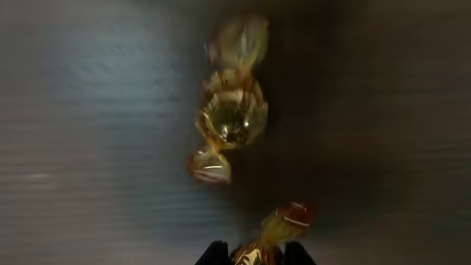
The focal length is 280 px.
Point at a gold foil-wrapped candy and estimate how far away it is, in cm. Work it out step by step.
Location: (231, 122)
Opposite edges: (220, 182), (249, 17)
Size in pixels = √((249 - 220)² + (182 - 17)²) = 168 px
Real size ≈ 5.9 cm
Depth = focal length × real size / size in pixels = 280 × 5.9 / 168 = 9.8 cm
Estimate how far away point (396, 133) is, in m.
0.113
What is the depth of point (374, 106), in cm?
10.8
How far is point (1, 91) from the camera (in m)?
0.097
